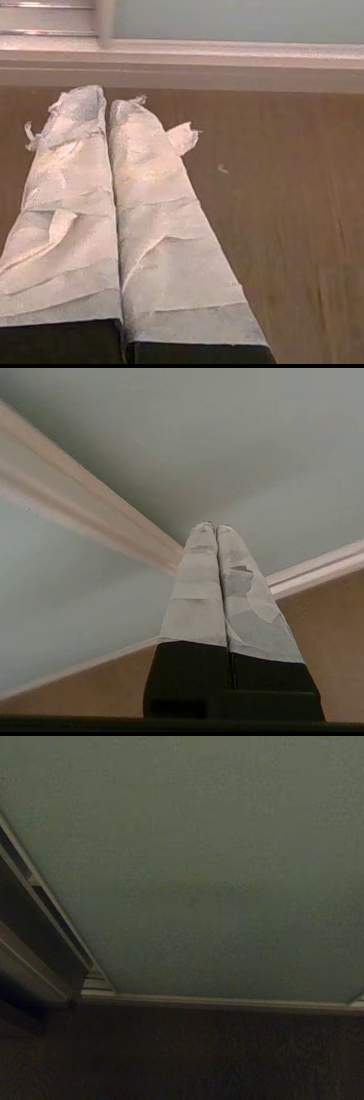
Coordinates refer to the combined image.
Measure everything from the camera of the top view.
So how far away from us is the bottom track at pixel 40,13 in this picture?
I'd say 74.5cm.
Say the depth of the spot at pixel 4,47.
Its depth is about 72.6cm.
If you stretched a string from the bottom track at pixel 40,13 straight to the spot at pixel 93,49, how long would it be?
approx 8.2cm
